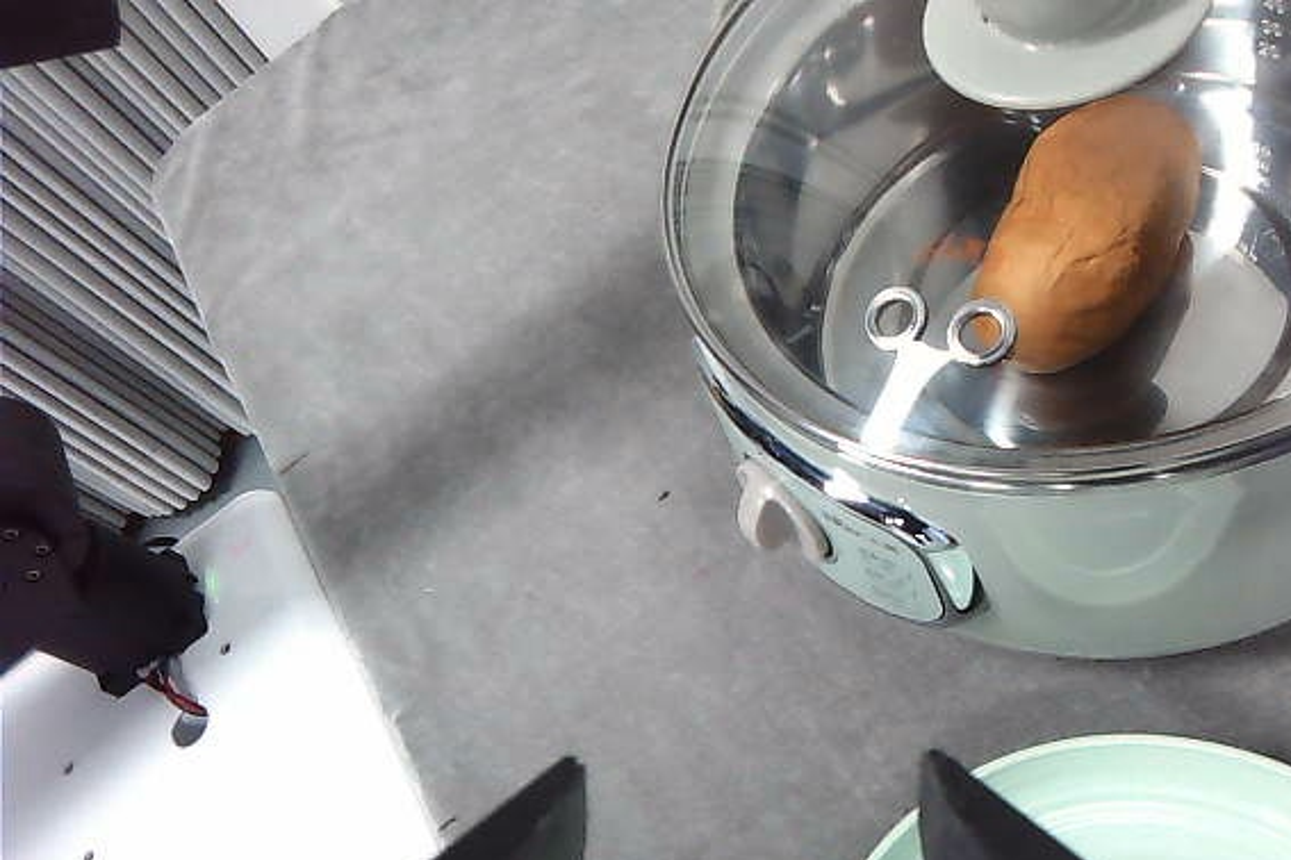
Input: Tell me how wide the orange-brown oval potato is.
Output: Around 5.4 centimeters.
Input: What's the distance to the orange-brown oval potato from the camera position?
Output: Around 30.5 centimeters.
